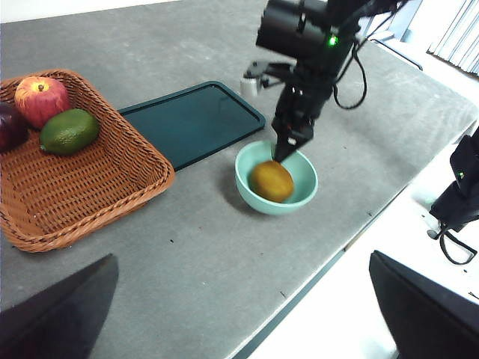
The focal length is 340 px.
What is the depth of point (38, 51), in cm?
65.6
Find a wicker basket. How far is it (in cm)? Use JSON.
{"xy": [58, 198], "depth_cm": 44.0}
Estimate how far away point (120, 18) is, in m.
0.813
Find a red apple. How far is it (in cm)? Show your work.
Pixel: (40, 96)
Endpoints: (20, 111), (61, 83)
Size in pixels = sqrt((61 - 20)^2 + (111 - 83)^2) = 50 px
Real size: about 6.7 cm
Distance = focal length * real size / size in pixels = 340 * 6.7 / 50 = 45.6 cm
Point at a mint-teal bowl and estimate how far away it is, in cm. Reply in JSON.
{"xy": [257, 152], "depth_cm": 52.3}
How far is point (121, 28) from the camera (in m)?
0.784
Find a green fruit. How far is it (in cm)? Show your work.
Pixel: (73, 129)
Endpoints: (57, 114), (77, 150)
Size in pixels = sqrt((77 - 57)^2 + (150 - 114)^2) = 41 px
Real size: about 5.4 cm
Distance = focal length * real size / size in pixels = 340 * 5.4 / 41 = 44.8 cm
